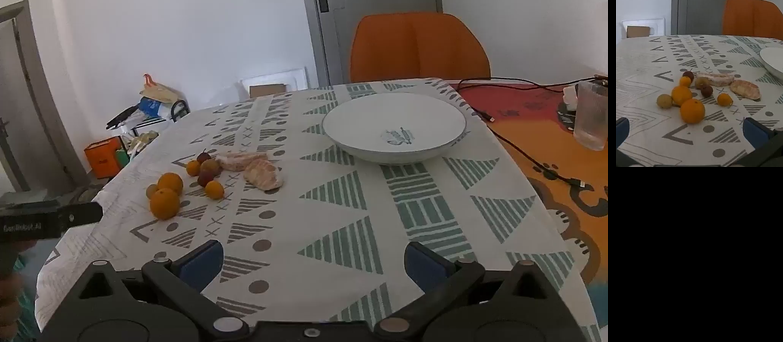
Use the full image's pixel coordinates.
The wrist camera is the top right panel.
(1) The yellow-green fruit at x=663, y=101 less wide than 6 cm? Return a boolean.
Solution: True
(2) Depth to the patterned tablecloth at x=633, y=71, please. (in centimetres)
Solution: 41.1 cm.
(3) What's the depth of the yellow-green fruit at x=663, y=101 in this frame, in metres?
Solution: 0.300 m.
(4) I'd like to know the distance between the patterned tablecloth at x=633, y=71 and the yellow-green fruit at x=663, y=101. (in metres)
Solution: 0.155 m.
